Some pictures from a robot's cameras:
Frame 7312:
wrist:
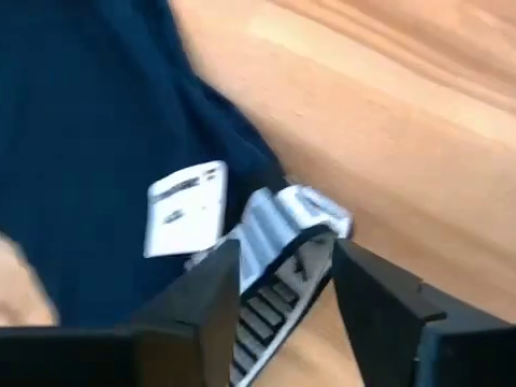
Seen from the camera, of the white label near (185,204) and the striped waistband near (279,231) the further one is the white label.
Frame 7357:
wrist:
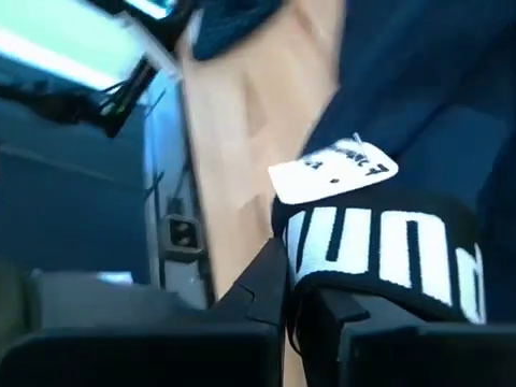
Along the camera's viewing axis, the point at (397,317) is 6.0 centimetres out.
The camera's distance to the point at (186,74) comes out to 58.3 centimetres.
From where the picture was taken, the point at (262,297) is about 6.8 centimetres away.
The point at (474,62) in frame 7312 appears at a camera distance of 14.6 centimetres.
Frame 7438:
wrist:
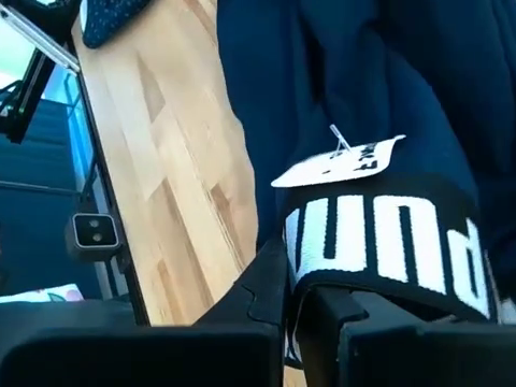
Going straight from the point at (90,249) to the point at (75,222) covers 3.6 centimetres.
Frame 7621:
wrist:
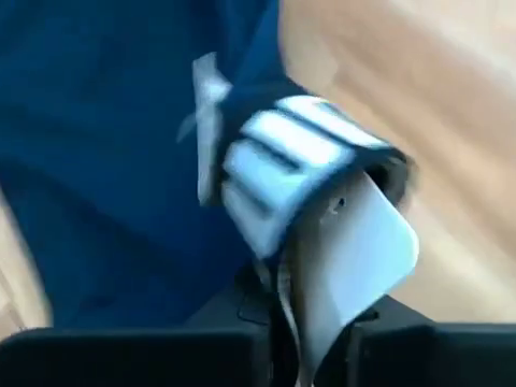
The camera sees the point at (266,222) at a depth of 7.9 centimetres.
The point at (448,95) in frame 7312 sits 15.1 centimetres from the camera.
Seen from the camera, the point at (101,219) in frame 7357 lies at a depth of 236.1 centimetres.
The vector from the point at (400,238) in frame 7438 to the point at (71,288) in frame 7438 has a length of 231.0 centimetres.
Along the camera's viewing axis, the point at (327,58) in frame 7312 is 16.9 centimetres out.
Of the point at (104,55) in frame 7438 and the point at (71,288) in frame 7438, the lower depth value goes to the point at (104,55) in frame 7438.
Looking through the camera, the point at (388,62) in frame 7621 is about 16.6 centimetres away.
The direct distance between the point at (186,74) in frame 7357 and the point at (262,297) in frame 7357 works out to 57.3 centimetres.
